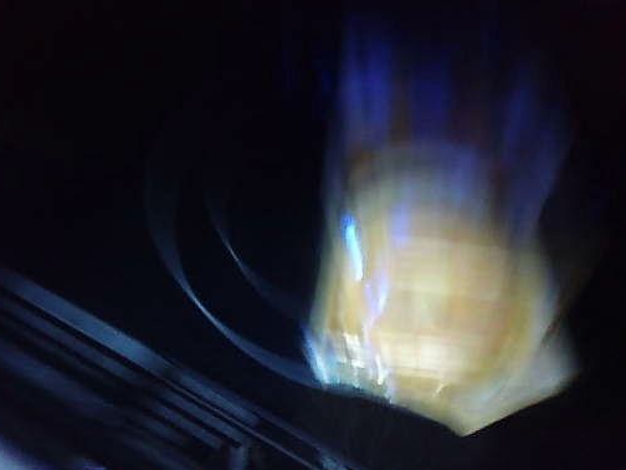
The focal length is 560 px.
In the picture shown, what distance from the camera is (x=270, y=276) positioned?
0.661 feet

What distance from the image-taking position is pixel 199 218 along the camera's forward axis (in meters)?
0.211

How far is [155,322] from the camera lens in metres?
0.187

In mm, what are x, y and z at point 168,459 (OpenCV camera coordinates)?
(-43, 67, 168)

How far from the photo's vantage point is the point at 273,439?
17.3 centimetres

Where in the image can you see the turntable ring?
(196, 265)

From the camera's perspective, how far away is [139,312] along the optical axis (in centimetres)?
18.8

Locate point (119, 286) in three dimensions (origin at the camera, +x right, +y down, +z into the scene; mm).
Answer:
(-66, 18, 192)

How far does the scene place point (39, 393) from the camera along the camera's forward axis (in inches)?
6.72

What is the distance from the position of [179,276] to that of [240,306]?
0.080 feet

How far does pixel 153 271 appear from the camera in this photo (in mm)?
197

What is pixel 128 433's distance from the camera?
17.0cm
